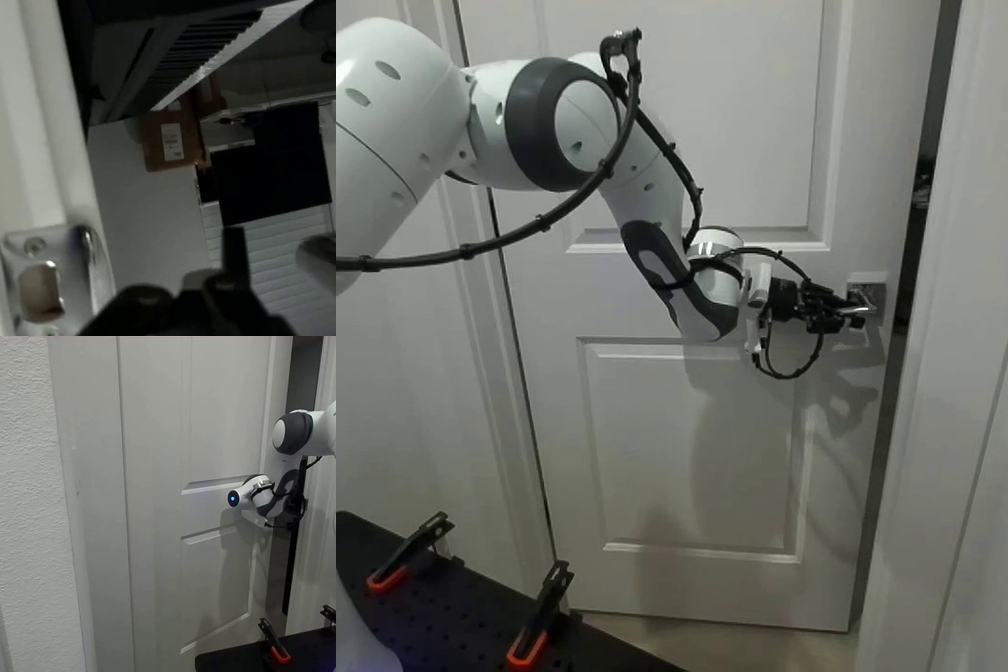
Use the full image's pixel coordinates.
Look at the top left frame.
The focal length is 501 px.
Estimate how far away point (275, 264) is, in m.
3.526
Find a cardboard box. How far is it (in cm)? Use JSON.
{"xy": [174, 134], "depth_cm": 300.7}
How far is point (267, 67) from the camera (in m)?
2.929
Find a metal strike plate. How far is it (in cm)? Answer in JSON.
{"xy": [76, 265], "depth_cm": 22.0}
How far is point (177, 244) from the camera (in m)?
3.365
